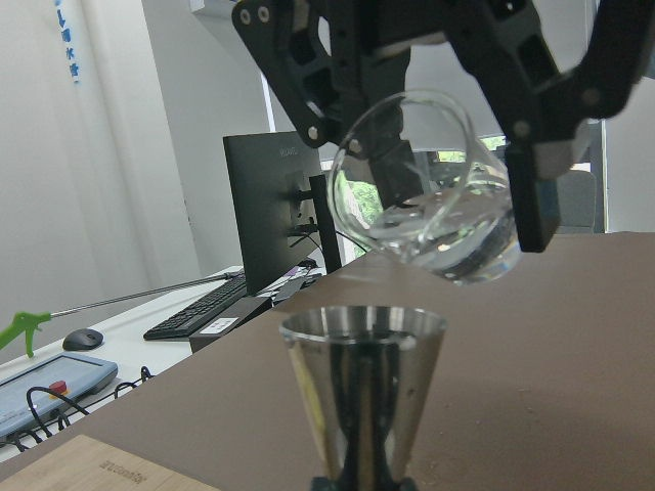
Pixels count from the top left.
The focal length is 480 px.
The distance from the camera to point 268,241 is 102.4 centimetres.
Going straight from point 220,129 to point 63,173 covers 88.6 centimetres.
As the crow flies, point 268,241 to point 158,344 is 38.3 centimetres.
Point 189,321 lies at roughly 118.4 centimetres from the camera.
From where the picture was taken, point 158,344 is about 113.2 centimetres away.
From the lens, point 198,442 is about 54.0 centimetres away.
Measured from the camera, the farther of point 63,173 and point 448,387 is point 63,173.
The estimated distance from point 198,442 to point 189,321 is 67.5 centimetres.
